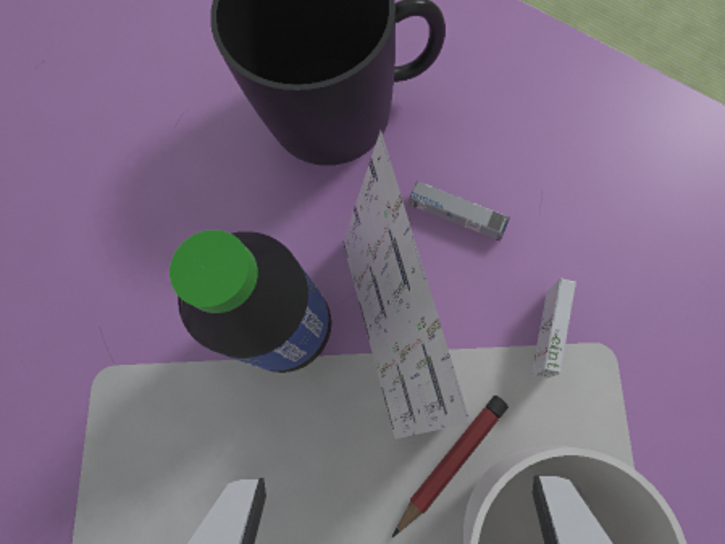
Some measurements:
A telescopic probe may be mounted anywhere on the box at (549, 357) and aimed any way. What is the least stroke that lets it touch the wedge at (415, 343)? 2 inches
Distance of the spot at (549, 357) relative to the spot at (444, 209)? 4 inches
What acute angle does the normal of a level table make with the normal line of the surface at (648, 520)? 88 degrees
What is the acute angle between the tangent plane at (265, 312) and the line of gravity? 28 degrees
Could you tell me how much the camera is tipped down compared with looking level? 75 degrees
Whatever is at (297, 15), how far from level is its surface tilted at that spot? 86 degrees
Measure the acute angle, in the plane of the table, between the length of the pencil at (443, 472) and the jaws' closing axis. 48 degrees
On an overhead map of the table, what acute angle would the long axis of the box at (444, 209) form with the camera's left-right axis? 24 degrees
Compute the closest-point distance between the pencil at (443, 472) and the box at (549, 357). 1 inch
